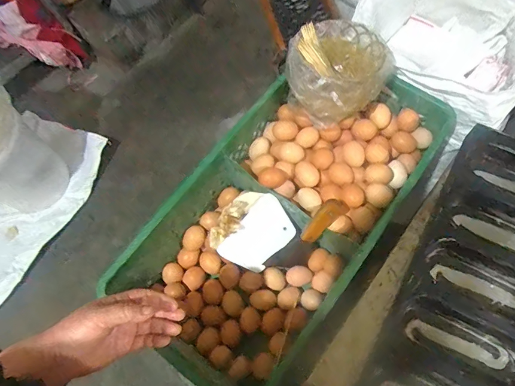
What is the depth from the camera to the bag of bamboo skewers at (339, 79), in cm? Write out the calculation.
Edges: (285, 71), (394, 71)
Physical size across the line of sight: about 20.3 cm
Apparent size = 394 - 285 = 109 px
Focal length: about 370 px
Distance from the camera = focal length * physical size / apparent size = 370 * 20.3 / 109 = 68.9 cm
